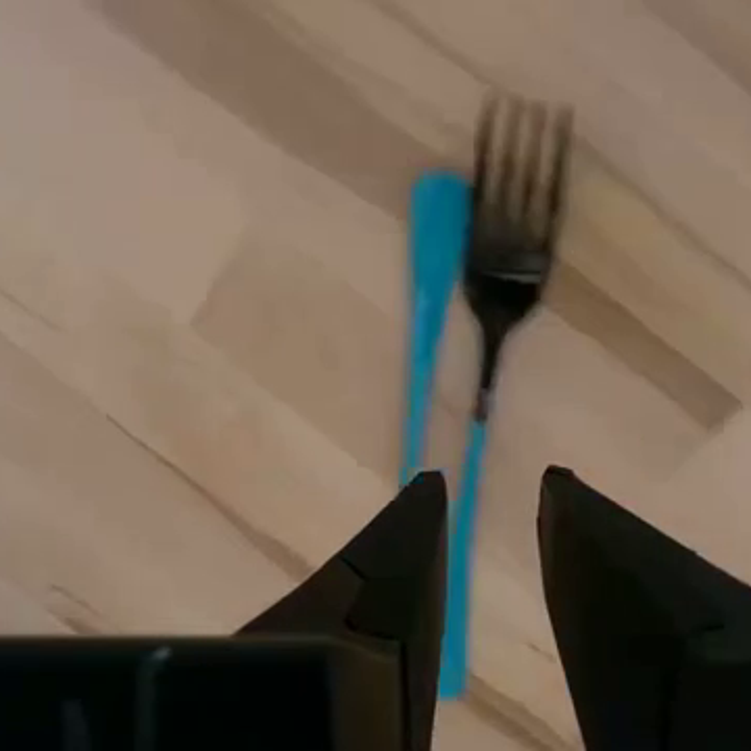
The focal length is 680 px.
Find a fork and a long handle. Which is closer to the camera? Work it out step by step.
Fork: at (520, 153), depth: about 18.7 cm
Long handle: at (466, 512), depth: about 21.9 cm
Compare the depths: 18.7 < 21.9
Closer: fork
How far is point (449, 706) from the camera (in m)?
0.240
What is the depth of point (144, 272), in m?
0.217
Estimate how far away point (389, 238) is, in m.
0.200
